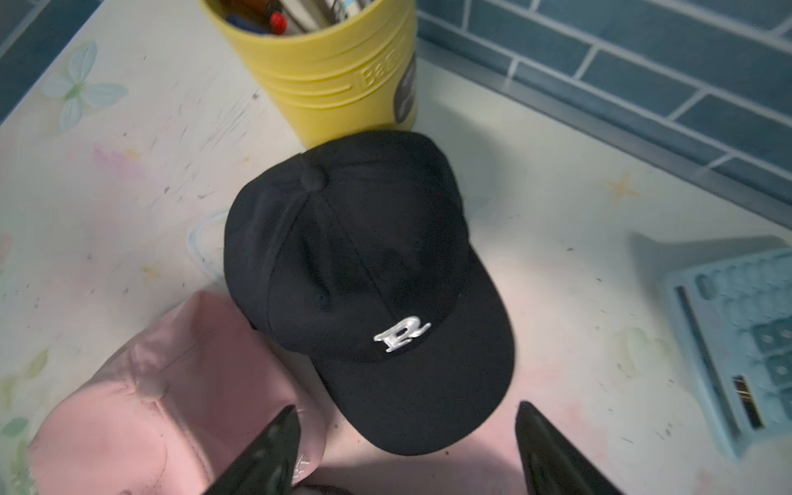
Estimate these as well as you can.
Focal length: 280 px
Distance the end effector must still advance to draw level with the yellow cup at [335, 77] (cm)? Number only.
11
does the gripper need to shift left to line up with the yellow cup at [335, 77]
Yes
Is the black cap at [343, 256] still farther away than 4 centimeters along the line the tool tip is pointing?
Yes
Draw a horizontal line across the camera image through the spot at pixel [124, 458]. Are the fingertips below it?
No
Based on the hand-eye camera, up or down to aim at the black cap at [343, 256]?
up
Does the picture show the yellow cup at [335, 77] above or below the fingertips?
Above
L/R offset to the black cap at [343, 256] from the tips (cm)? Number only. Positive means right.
-4
